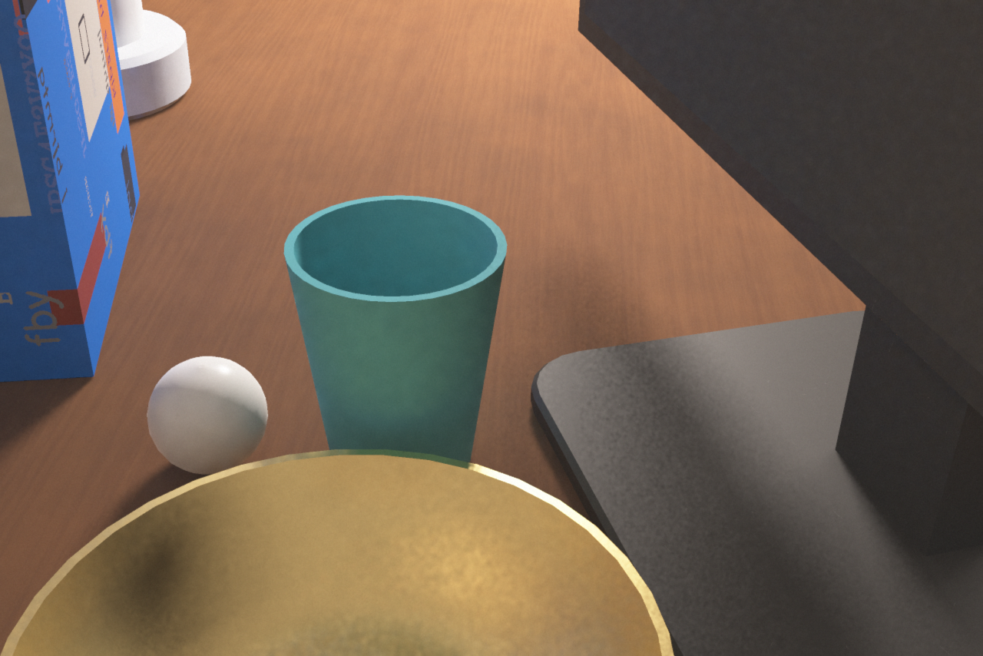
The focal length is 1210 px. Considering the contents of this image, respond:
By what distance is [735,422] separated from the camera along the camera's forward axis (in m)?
0.431

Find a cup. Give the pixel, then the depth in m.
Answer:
(398, 343), 0.365 m

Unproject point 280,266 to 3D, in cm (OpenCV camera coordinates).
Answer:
(-9.4, -2.7, 54.0)

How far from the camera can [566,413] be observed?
0.433 meters

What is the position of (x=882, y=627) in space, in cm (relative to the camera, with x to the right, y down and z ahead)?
(11.2, 8.6, 34.8)

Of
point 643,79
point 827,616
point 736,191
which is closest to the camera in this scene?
point 827,616

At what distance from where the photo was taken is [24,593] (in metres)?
0.368

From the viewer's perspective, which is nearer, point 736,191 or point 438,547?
point 438,547

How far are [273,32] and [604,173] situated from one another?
29.3cm

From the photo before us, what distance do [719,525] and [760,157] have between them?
0.129 m

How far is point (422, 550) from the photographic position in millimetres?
365

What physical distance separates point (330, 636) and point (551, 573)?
66 mm

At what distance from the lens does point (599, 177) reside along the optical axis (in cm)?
62.4

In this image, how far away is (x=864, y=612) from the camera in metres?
0.353

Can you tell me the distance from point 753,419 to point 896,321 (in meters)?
0.088

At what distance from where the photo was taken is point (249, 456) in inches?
16.17

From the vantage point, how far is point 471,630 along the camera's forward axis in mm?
350

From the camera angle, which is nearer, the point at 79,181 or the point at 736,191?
the point at 79,181
